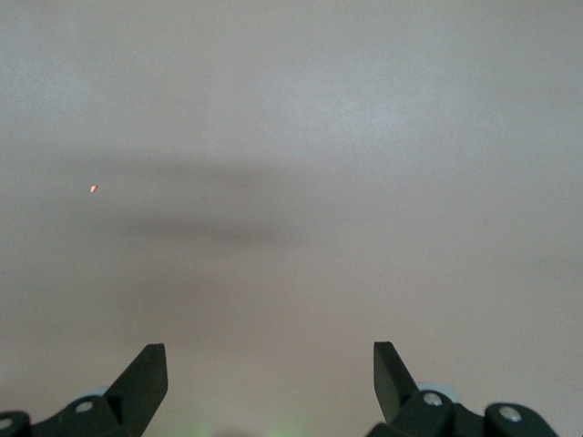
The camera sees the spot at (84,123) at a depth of 546 millimetres.
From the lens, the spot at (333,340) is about 634 millimetres away.
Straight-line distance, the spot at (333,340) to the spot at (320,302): 78 millimetres.
